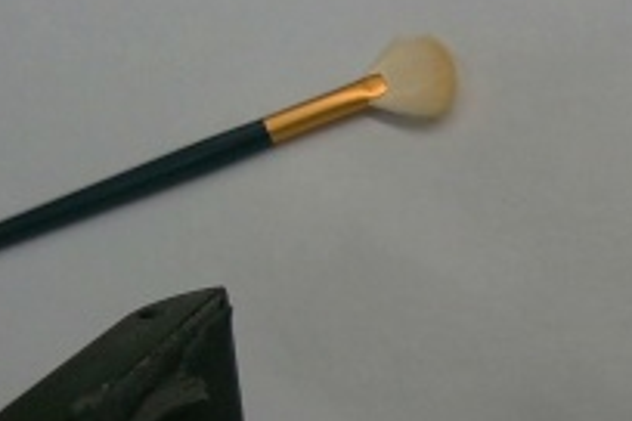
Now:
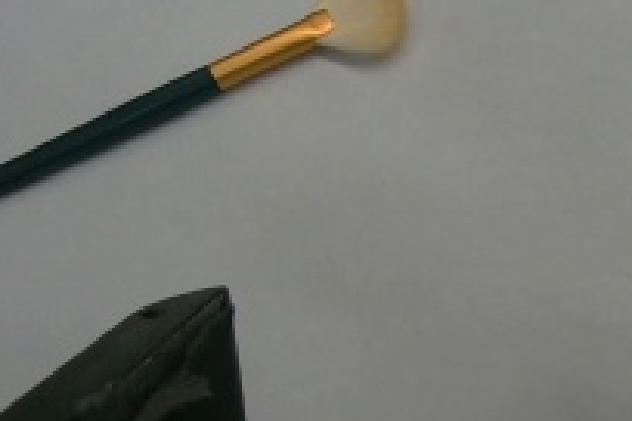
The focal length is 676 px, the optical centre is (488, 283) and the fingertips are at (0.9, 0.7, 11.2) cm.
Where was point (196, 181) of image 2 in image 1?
[241, 228]
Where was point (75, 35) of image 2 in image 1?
[133, 84]
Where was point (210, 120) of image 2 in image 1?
[259, 171]
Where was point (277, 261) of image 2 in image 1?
[314, 309]
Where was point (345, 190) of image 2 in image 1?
[388, 244]
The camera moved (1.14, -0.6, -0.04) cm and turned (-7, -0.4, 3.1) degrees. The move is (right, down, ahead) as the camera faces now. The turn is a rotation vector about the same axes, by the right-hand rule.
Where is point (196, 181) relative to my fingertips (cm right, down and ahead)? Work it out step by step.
Match in image 1: (241, 228)
Lens distortion: small
Corrected for the turn = (241, 228) rotated by (7, 0.4, -3.1) degrees = (237, 158)
Parallax in x = 237 - 196 = 41 px
Pixels from centre = 237 - 488 = -251 px
Depth = (focal length * move right - pixels from centre * move ahead) / parallax = (676 * 1.14 - (-251) * (-0.04)) / 41 = (770.64 - 10.04) / 41 = 760.6 / 41 = 18.6 cm
Right of the camera = (x - centre x) * depth / focal length = (196 - 488) * 18.6 / 676 = -8.0 cm
Down from the camera = (y - centre y) * depth / focal length = (181 - 283) * 18.6 / 676 = -2.8 cm
Offset = (right, down, depth) - fingertips = (-8.0, -2.8, 18.6) - (0.9, 0.7, 11.2) = (-8.9, -3.5, 7.4) cm
Between the fingers? no
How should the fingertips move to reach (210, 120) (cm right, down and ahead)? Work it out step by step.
Match in image 1: (259, 171)
Lens distortion: small
Corrected for the turn = (259, 171) rotated by (7, 0.4, -3.1) degrees = (250, 97)
Parallax in x = 250 - 210 = 40 px
Pixels from centre = 250 - 488 = -238 px
Depth = (focal length * move right - pixels from centre * move ahead) / parallax = (676 * 1.14 - (-238) * (-0.04)) / 40 = (770.64 - 9.52) / 40 = 761.12 / 40 = 19.0 cm
Right of the camera = (x - centre x) * depth / focal length = (210 - 488) * 19.0 / 676 = -7.8 cm
Down from the camera = (y - centre y) * depth / focal length = (120 - 283) * 19.0 / 676 = -4.6 cm
Offset = (right, down, depth) - fingertips = (-7.8, -4.6, 19.0) - (0.9, 0.7, 11.2) = (-8.7, -5.3, 7.8) cm
Between the fingers? no
